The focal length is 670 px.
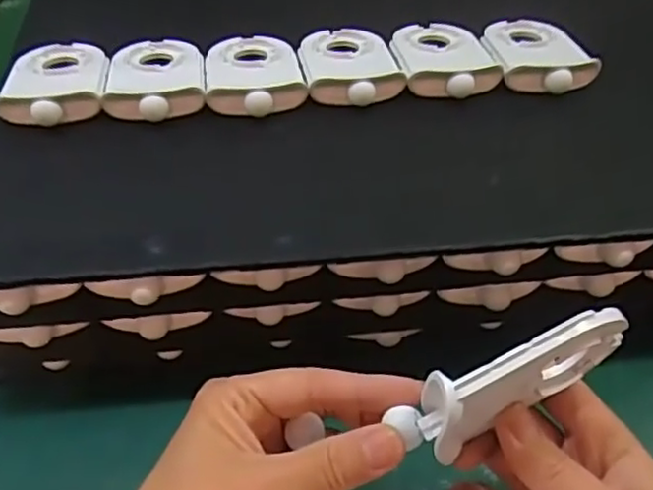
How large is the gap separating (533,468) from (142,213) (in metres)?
0.223

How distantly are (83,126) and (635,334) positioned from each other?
13.38 inches

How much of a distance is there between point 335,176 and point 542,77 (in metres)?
0.144

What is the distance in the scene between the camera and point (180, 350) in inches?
14.50

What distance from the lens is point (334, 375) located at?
261 mm

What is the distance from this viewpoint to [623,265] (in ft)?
1.119

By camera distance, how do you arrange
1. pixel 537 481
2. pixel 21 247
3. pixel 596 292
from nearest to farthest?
pixel 537 481
pixel 21 247
pixel 596 292

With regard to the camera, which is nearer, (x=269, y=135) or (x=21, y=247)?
(x=21, y=247)

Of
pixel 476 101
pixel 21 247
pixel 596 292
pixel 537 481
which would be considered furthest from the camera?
pixel 476 101

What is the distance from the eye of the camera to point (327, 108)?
1.327 ft

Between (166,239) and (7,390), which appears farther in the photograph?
(7,390)

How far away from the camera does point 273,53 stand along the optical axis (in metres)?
0.436

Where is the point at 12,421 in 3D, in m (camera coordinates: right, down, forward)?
(-0.168, 0.094, 0.360)

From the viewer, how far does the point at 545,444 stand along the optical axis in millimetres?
255

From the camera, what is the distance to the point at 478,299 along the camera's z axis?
1.191 ft

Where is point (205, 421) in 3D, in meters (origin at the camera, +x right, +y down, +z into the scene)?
(-0.046, 0.067, 0.257)

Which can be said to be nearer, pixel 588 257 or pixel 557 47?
pixel 588 257

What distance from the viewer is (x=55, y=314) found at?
33.1 cm

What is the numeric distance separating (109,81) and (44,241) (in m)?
0.117

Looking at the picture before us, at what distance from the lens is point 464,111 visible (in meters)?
0.412

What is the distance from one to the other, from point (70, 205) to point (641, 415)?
1.056 ft

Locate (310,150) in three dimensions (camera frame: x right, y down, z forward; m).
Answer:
(-0.009, -0.055, 0.391)

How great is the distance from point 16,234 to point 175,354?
4.03 inches
